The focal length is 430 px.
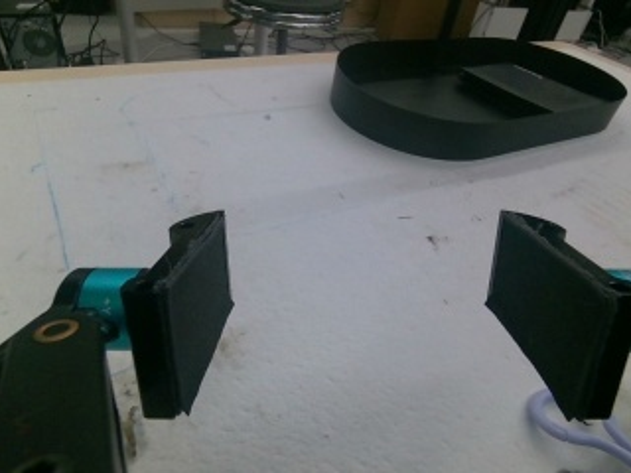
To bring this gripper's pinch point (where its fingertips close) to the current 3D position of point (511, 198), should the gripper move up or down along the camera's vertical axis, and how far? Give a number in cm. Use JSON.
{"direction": "up", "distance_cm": 3.2}

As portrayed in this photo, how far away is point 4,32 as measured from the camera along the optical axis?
1245 mm

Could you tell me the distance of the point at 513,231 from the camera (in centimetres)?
9.9

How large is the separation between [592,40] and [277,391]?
4276mm

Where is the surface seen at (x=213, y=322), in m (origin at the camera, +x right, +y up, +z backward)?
(-0.023, -0.019, -0.096)

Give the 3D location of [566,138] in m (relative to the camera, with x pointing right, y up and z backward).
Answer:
(0.211, 0.082, -0.353)

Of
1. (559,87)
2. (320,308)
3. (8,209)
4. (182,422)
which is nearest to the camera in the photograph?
(182,422)

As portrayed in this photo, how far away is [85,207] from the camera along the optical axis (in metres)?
0.22

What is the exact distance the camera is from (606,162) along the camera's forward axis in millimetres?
332

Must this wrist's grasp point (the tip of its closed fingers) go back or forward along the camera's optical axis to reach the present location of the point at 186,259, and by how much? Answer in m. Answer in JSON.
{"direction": "back", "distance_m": 0.029}

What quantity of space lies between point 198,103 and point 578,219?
272 millimetres

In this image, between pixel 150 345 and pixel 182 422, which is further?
pixel 182 422

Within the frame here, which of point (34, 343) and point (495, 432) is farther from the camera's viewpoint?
point (495, 432)

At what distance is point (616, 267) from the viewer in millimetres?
235

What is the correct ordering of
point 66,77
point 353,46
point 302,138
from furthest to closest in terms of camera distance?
point 353,46 → point 66,77 → point 302,138

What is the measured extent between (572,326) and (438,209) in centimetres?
18.1

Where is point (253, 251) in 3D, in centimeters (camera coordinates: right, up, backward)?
(-3.0, -0.7, -20.8)

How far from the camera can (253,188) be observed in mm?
247

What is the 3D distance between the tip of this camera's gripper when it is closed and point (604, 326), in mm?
57

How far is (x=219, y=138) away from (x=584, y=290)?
9.72 inches

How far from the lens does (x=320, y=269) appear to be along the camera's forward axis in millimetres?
205

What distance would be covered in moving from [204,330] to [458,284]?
15.0 centimetres

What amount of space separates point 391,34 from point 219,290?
110.42 inches

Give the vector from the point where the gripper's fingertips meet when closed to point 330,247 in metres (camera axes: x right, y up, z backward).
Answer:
(-0.004, 0.002, -0.104)

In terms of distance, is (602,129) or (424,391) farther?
(602,129)

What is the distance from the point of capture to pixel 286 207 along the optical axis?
0.777 ft

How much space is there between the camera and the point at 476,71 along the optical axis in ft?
1.34
